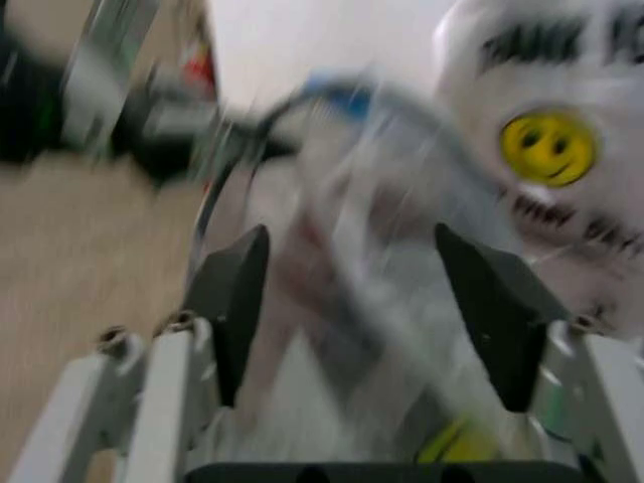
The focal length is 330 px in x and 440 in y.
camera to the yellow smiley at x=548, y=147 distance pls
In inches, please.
14.5 in.
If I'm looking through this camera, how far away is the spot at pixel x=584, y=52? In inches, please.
13.1 in.
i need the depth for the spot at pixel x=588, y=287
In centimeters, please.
34.8 cm.
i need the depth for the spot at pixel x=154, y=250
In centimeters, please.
95.1 cm.
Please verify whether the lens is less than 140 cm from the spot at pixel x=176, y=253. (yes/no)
Yes.
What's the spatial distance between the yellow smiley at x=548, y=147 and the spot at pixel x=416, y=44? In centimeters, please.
21.6 cm.
